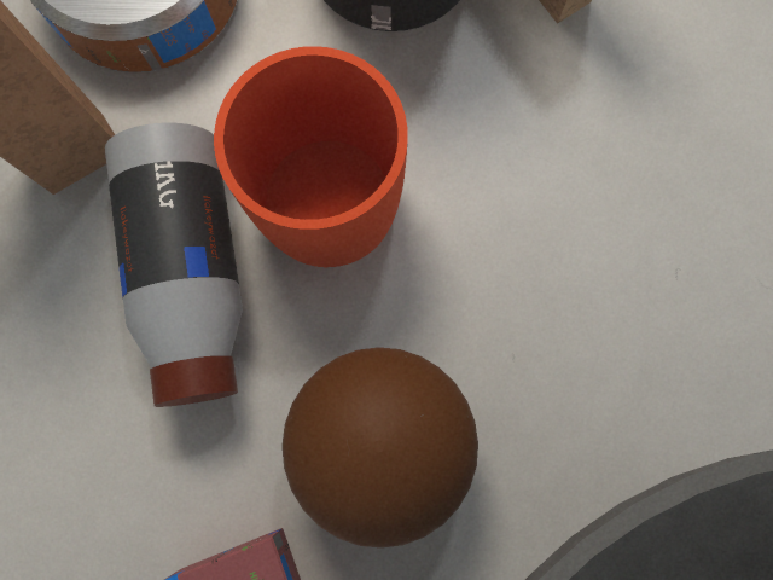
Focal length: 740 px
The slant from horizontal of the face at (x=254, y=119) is 89 deg.
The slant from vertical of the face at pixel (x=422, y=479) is 61 deg.
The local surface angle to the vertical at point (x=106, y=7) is 90 deg.
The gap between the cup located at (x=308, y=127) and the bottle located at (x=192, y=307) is 8 millimeters.
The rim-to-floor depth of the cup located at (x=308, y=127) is 66 millimeters.
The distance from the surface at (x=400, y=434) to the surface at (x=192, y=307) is 87 millimeters.
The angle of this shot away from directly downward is 11 deg.
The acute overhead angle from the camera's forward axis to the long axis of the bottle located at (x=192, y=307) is 9 deg.
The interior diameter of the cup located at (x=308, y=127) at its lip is 56 millimeters.
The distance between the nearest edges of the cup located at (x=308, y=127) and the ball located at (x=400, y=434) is 36 millimeters.
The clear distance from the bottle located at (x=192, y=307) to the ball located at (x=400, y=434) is 23 millimeters.
